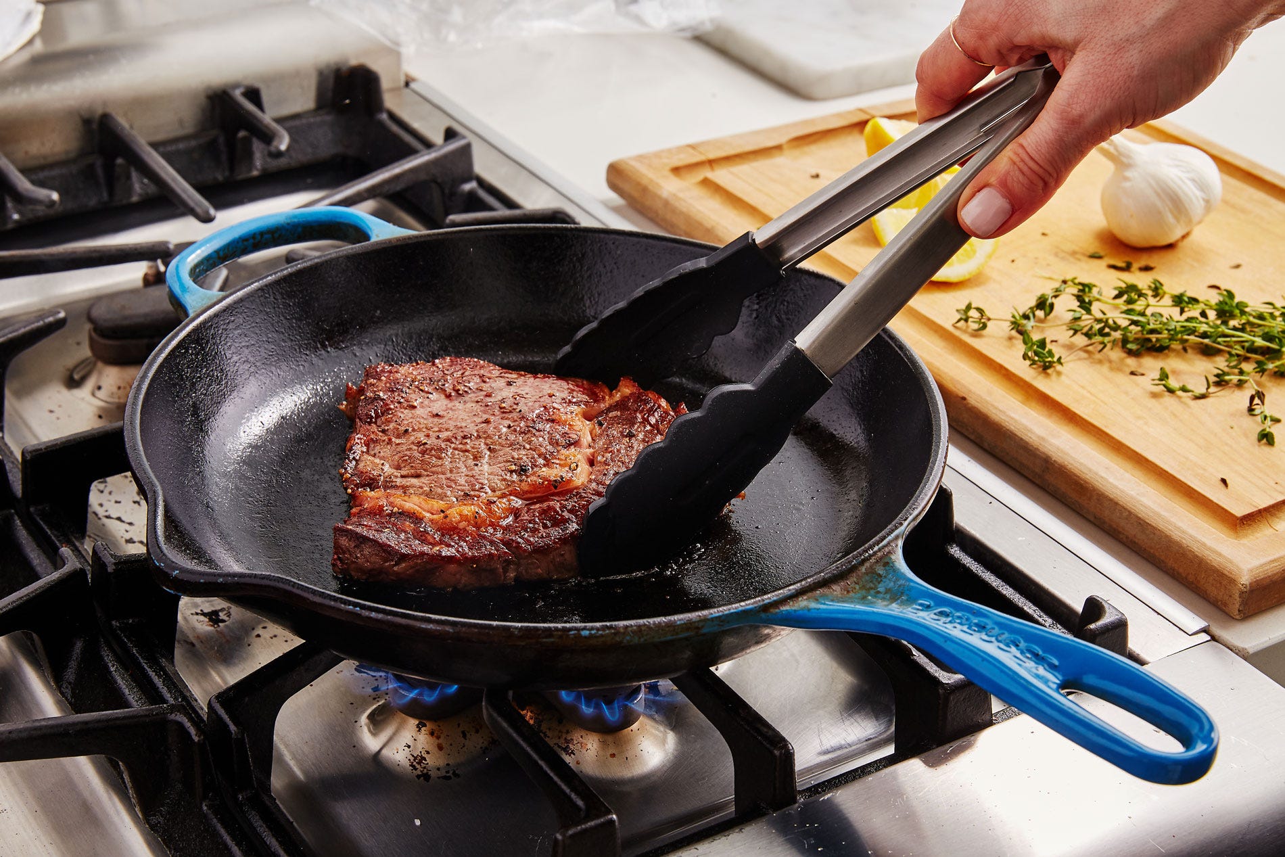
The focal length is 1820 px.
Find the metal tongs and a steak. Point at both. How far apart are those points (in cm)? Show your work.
Metal tongs: pixel (805, 361), depth: about 54.4 cm
Steak: pixel (481, 471), depth: about 62.0 cm
Gap in the image plane: about 10.9 cm
Depth gap = 62.0 - 54.4 = 7.6 cm
Straight-line distance = sqrt(gap in the image plane^2 + depth gap^2) = sqrt(10.9^2 + 7.6^2) = 13.3 cm
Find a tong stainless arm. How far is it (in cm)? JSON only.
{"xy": [920, 233], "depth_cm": 55.7}
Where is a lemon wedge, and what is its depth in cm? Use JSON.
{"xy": [958, 261], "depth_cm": 78.0}
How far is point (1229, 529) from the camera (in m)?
0.644
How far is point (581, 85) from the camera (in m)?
0.999
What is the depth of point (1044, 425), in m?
0.689
